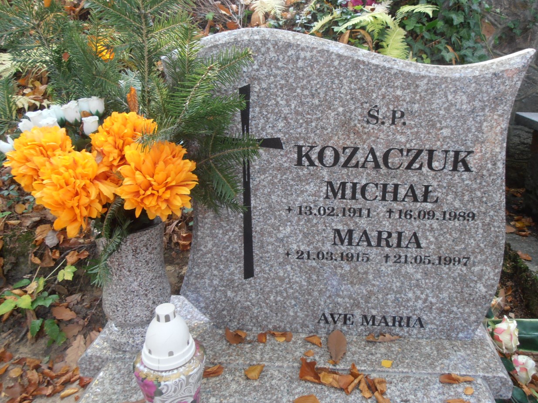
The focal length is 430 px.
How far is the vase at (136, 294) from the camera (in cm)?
91.5
